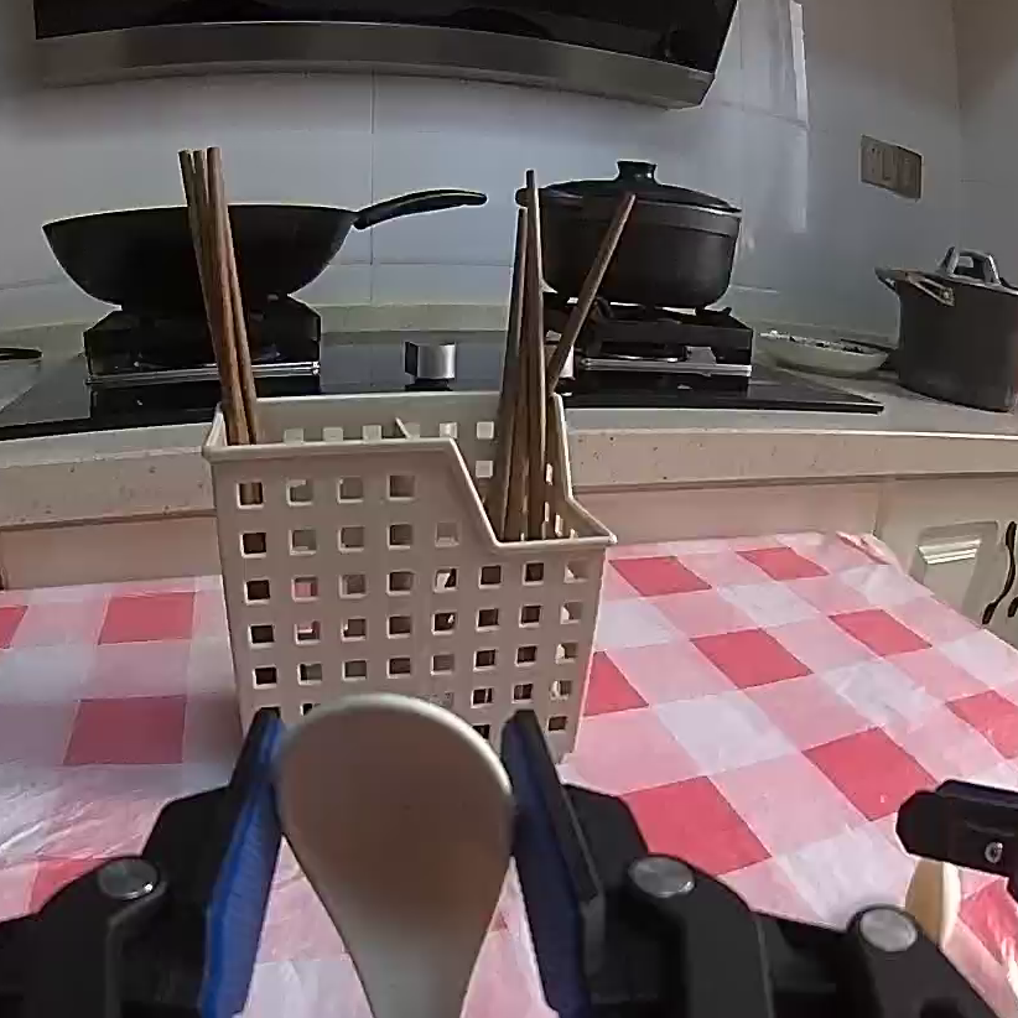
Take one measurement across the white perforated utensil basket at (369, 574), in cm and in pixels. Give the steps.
True size ≈ 14.1 cm
Edges: (221, 553), (600, 580)
Size in pixels = √((600 - 221)² + (580 - 553)²) = 380 px
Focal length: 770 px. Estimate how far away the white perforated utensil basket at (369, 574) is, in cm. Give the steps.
Depth = focal length × true size / size in pixels = 770 × 14.1 / 380 = 28.6 cm
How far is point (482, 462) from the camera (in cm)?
34.2
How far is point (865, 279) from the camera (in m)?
1.158
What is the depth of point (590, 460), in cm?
50.0
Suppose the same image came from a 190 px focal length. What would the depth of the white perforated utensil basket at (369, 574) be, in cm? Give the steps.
Depth = focal length × true size / size in pixels = 190 × 14.1 / 380 = 7.0 cm
